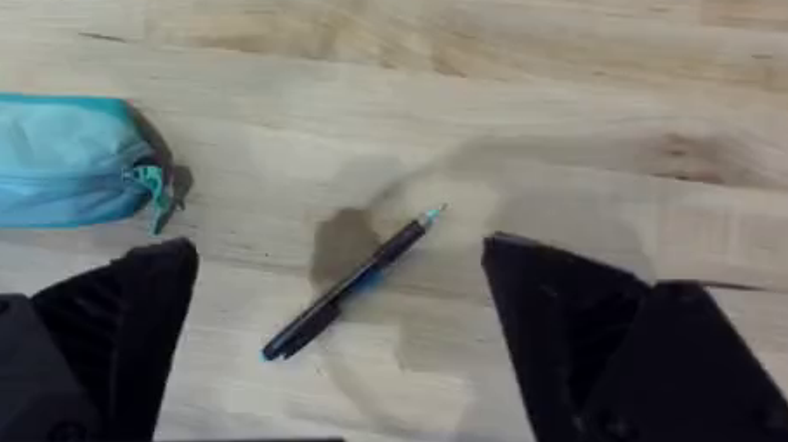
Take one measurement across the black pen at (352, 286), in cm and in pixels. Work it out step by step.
Actual span ≈ 14.3 cm
Edge pixels: (268, 359), (443, 209)
Span in pixels = √((443 - 268)² + (359 - 209)²) = 230 px
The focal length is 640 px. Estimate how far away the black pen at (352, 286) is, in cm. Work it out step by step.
Depth = focal length × actual span / span in pixels = 640 × 14.3 / 230 = 39.8 cm
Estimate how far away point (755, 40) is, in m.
0.366
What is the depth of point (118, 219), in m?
0.406
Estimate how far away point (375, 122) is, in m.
0.394
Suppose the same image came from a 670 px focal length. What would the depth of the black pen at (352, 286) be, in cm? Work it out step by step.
Depth = focal length × actual span / span in pixels = 670 × 14.3 / 230 = 41.7 cm
